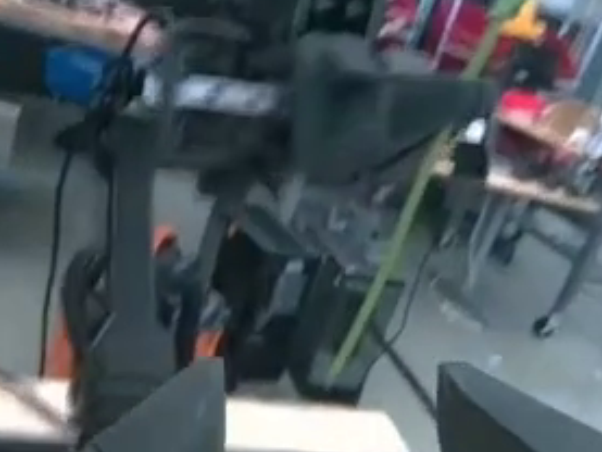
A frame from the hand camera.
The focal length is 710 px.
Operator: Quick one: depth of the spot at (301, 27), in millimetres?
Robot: Roughly 347 millimetres from the viewpoint.
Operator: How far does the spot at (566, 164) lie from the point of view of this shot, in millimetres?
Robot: Looks like 3772 millimetres.
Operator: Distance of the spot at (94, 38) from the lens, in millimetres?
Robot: About 2400 millimetres from the camera.
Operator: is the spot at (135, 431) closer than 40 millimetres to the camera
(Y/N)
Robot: N
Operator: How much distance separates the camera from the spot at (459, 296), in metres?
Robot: Somewhere near 3.954 metres.
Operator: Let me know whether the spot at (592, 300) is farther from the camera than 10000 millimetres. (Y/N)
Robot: N
